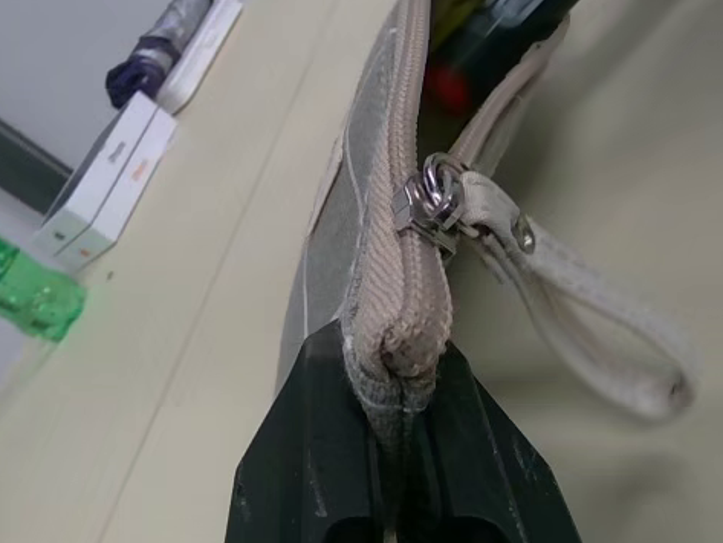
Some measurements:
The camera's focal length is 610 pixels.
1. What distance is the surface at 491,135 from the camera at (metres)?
0.150m or so.
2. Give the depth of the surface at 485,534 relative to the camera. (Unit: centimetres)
It's roughly 6.2cm from the lens.
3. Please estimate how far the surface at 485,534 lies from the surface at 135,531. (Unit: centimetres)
Around 22.4cm.
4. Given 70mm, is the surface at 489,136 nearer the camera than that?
no
